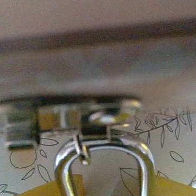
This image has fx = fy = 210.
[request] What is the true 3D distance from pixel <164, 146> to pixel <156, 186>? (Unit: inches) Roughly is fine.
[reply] 1 in
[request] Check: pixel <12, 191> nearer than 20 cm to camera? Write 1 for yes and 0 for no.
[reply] 1
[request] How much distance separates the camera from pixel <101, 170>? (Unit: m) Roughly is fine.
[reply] 0.10 m
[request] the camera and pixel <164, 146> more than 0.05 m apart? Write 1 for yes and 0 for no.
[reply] 1
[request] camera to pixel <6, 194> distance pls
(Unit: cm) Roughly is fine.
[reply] 10 cm
